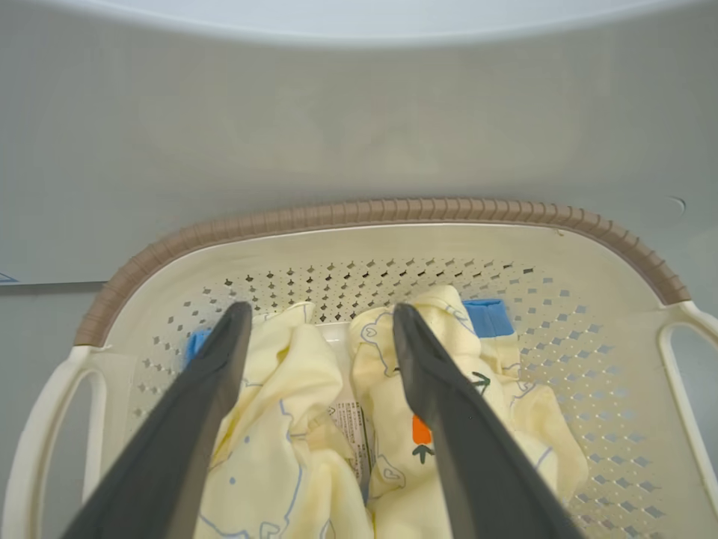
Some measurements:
(1) What depth does the camera see the surface at (134, 394) at? Measure in cm. Format: JSON
Solution: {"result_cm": 18.5}
(2) What depth does the camera see the surface at (168, 25) at? Measure in cm. Format: JSON
Solution: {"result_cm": 9.4}
(3) What depth does the camera see the surface at (707, 141) at? Measure in cm. Format: JSON
Solution: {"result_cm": 16.0}
(4) What depth does the camera see the surface at (437, 401) at? Measure in cm. Format: JSON
Solution: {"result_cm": 7.9}
(5) What depth does the camera see the surface at (269, 385) at? Measure in cm. Format: JSON
Solution: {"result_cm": 19.5}
(6) What depth does the camera see the surface at (336, 326) at? Measure in cm. Format: JSON
Solution: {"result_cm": 26.2}
(7) How much distance separates the camera from the surface at (479, 487)? Measure in cm. Format: JSON
Solution: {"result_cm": 6.4}
